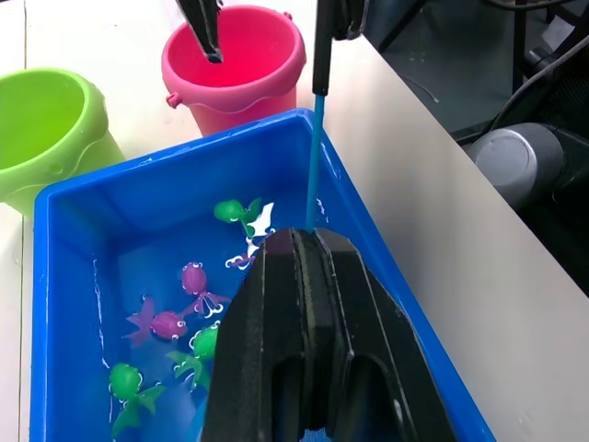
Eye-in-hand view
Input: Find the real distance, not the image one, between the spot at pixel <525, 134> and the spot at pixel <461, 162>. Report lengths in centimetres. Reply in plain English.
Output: The distance separating the spot at pixel <525, 134> and the spot at pixel <461, 162> is roughly 15.5 centimetres.
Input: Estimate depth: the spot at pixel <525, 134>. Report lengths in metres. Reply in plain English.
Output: Looking through the camera, the spot at pixel <525, 134> is about 0.406 metres away.
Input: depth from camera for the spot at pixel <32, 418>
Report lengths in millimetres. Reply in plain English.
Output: The spot at pixel <32, 418> is at a depth of 157 millimetres.
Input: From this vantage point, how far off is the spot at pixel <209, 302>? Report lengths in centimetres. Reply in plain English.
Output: The distance between the lens and the spot at pixel <209, 302> is 23.6 centimetres.
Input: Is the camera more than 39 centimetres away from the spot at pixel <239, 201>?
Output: no
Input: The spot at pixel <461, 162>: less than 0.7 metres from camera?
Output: yes
